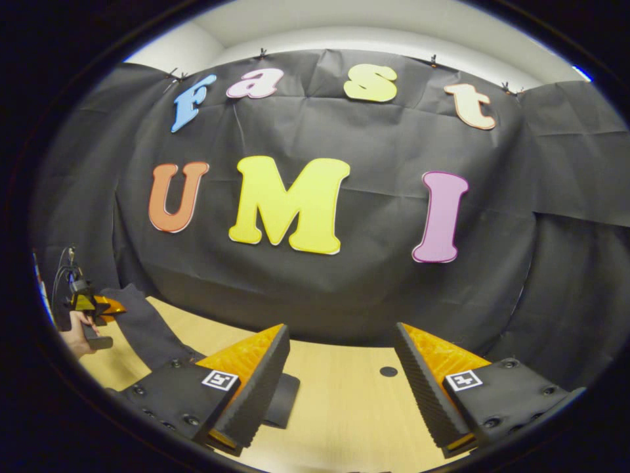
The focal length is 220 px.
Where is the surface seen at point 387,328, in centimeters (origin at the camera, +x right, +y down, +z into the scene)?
(29.2, 43.5, 76.9)

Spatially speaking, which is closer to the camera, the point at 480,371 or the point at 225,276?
the point at 480,371

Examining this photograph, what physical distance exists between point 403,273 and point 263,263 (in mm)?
537

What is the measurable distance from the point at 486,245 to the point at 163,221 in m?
1.531

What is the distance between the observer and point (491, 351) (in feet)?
2.338

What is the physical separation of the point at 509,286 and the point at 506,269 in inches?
4.49

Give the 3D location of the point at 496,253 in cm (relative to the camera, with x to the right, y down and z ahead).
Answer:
(79.0, 7.9, 67.5)

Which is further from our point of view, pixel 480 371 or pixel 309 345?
pixel 309 345

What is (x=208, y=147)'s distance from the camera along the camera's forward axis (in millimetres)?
843

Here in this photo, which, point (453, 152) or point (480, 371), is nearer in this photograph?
point (480, 371)

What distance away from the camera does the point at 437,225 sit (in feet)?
2.243

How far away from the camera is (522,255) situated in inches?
25.27

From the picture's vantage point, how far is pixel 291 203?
77.5 cm

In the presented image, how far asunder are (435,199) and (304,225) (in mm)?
501

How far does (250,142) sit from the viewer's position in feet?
2.622

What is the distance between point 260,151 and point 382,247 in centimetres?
64.9

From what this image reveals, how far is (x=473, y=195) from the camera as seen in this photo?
66.0cm

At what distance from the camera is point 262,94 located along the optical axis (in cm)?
79.8

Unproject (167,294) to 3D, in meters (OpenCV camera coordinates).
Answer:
(-0.807, 0.335, 0.889)

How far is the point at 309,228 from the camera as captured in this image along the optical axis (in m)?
0.768

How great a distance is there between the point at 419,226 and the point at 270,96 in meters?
0.930
